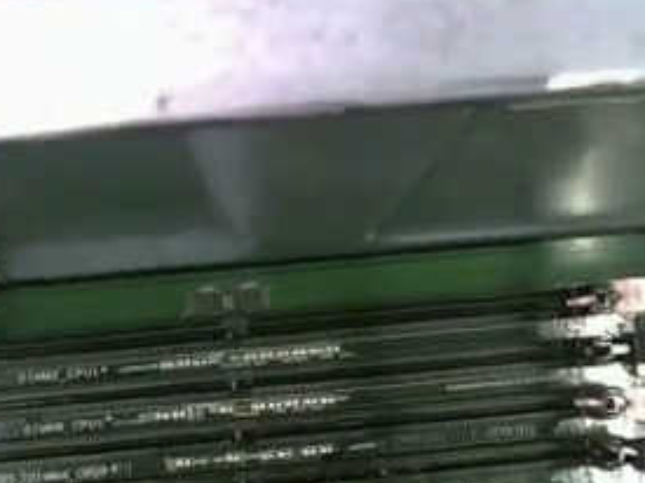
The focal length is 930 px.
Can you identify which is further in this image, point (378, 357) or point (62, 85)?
point (378, 357)

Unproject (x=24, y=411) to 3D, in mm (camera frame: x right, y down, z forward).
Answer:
(-61, 35, 186)

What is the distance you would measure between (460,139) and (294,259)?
0.269 ft

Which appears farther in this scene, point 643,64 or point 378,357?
point 378,357

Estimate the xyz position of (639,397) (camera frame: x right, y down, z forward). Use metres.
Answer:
(0.061, 0.030, 0.177)

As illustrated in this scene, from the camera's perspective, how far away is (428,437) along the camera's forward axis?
0.19 metres

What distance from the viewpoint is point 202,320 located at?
191mm

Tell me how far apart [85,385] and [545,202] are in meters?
0.10

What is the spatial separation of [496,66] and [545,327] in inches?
6.08

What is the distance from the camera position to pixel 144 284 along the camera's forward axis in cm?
18.7

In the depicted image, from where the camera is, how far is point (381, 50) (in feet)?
0.15

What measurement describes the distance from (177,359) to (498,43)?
15.3 cm

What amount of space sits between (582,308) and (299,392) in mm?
60

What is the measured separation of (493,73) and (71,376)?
0.16 metres

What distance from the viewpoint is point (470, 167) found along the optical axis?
126 millimetres

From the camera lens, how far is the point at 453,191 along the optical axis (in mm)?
143

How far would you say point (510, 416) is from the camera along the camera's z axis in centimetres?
19.1

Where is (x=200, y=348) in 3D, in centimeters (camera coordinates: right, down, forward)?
(-2.5, 2.2, 19.0)

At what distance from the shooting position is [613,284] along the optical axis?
0.18 metres

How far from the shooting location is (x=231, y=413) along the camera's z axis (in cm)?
18.9
